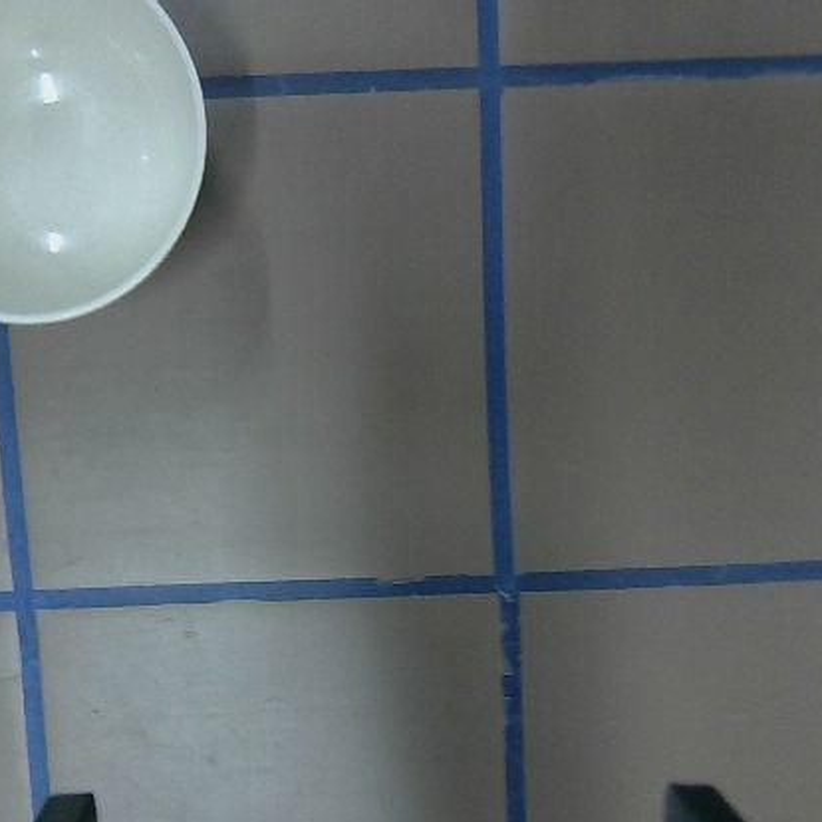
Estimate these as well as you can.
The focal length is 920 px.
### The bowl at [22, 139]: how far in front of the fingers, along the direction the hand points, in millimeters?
Approx. 299 mm.

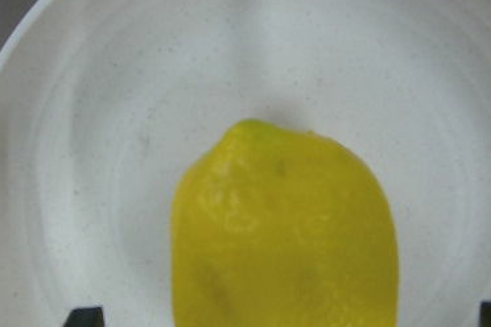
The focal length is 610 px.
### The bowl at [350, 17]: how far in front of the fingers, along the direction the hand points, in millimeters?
Approx. 39 mm.

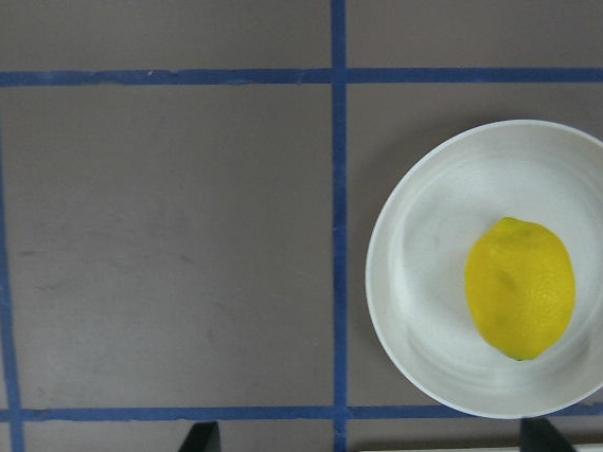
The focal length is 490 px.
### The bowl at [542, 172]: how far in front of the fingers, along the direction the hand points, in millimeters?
Approx. 189 mm.

